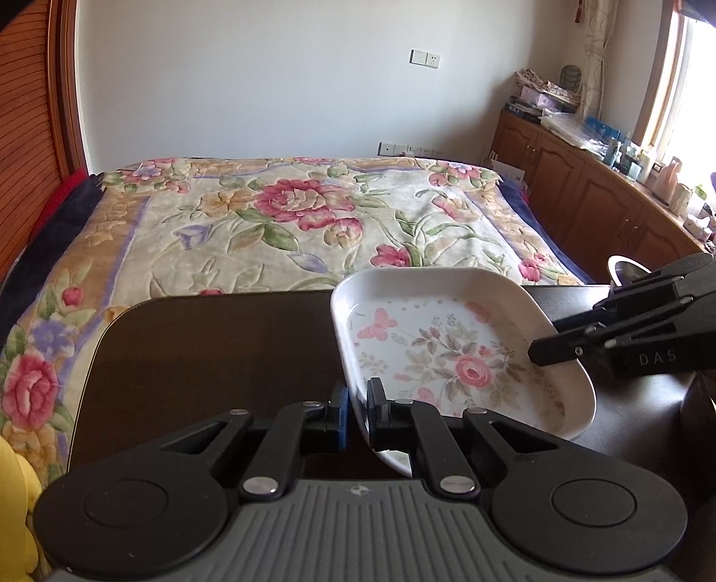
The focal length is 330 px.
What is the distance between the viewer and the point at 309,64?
133.0cm

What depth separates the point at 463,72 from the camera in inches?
58.86

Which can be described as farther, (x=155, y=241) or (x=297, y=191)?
(x=297, y=191)

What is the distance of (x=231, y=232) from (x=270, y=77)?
119.8 cm

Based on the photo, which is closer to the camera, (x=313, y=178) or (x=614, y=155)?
(x=313, y=178)

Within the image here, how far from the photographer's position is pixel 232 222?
730 mm

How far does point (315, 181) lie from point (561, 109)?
1.601m

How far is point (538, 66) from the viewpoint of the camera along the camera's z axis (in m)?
1.473

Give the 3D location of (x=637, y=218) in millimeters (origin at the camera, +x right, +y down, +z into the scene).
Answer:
(1142, -396, 1001)

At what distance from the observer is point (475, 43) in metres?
1.356

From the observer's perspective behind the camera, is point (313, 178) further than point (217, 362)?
Yes

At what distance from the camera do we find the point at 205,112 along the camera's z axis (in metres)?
1.360

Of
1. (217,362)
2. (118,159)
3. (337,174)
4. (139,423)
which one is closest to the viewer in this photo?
(139,423)

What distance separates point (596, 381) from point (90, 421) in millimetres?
339

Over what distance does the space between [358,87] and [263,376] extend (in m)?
1.792

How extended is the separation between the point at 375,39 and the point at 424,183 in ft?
3.349

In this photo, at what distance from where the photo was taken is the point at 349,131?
1.662 metres

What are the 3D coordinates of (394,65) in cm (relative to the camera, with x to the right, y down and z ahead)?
(16.5, -132.1, 142.1)

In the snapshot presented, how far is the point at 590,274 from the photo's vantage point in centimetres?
130.5

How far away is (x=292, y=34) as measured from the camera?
1.188 meters

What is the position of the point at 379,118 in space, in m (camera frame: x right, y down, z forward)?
(0.093, -1.084, 1.640)

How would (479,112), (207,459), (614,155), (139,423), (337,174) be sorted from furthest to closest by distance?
(479,112), (614,155), (337,174), (139,423), (207,459)

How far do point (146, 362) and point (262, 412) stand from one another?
81mm
